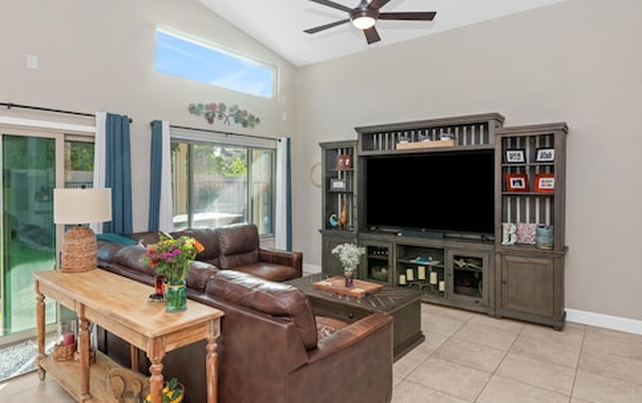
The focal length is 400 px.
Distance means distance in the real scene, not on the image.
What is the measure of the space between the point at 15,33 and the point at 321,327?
3880 millimetres

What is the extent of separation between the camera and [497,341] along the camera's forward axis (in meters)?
3.89

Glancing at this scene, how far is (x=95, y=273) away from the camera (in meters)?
2.95

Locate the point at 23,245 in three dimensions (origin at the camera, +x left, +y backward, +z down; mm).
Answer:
(2929, -3828, 432)

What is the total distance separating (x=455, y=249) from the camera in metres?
4.75

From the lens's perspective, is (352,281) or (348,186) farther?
(348,186)

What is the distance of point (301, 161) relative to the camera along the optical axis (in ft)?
22.4

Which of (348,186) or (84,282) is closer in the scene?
(84,282)

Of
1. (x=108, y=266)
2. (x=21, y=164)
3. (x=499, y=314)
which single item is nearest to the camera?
(x=108, y=266)

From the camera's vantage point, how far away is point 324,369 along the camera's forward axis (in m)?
2.04

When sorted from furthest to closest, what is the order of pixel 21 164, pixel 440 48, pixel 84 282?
pixel 440 48
pixel 21 164
pixel 84 282

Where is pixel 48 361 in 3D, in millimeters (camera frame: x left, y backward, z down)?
(2074, -2958, 1213)

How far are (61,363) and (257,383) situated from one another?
1.92 metres

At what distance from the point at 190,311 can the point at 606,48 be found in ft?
15.6

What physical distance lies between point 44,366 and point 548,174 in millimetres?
4945

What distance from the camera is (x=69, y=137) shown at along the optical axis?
13.5 ft

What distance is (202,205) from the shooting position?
5.64 meters

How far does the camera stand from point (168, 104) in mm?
5010

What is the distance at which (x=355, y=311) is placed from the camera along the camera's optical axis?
11.2ft

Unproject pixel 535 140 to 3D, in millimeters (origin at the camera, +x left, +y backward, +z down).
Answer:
(-2400, -4545, -686)

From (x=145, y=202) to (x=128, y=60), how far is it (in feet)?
5.47

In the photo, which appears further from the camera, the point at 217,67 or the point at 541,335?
the point at 217,67

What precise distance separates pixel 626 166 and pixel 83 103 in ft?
18.6
